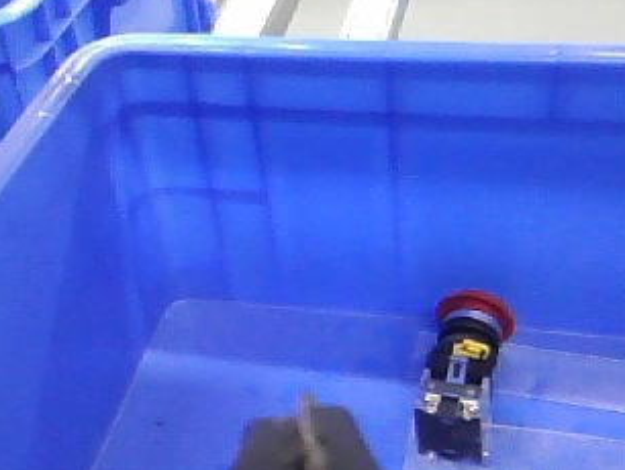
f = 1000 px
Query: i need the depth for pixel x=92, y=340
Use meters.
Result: about 0.465 meters
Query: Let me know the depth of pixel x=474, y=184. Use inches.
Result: about 18.3 inches
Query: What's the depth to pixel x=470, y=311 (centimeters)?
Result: about 48.6 centimeters
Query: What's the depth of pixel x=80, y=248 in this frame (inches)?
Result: about 17.6 inches
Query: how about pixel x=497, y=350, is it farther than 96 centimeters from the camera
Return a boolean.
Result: false
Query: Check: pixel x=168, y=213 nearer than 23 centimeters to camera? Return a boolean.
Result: false
